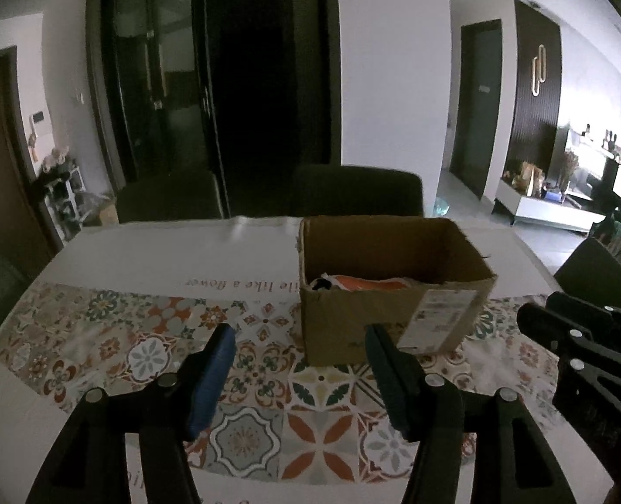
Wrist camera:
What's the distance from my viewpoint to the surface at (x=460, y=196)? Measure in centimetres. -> 265.0 centimetres
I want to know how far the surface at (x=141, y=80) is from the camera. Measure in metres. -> 1.192 metres
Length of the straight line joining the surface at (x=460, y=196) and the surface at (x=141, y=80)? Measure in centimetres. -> 315.5 centimetres
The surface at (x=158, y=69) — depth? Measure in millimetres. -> 1166 millimetres
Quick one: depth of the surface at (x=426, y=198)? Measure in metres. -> 1.538 metres
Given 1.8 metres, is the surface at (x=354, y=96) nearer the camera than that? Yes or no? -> yes
